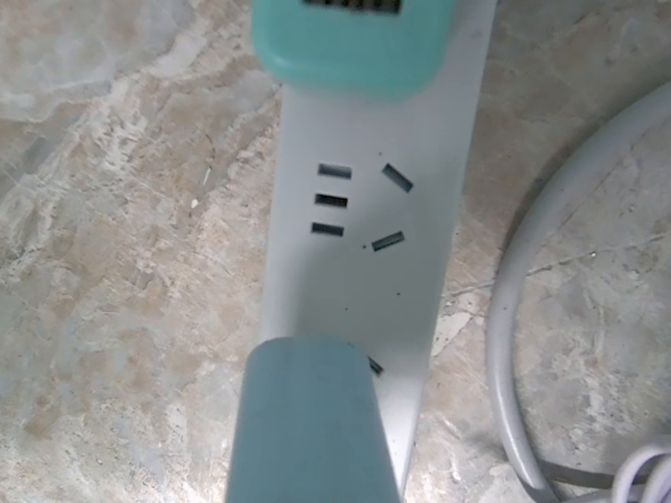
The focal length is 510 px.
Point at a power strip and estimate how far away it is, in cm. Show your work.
Pixel: (371, 157)
Edges: (281, 131), (465, 165)
Size in the image = sqrt((465 - 281)**2 + (165 - 131)**2) = 187 px
True size ~ 4.2 cm
Distance = focal length * true size / size in the image = 510 * 4.2 / 187 = 11.5 cm
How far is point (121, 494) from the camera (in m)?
0.18
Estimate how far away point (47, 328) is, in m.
0.17
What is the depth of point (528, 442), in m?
0.15
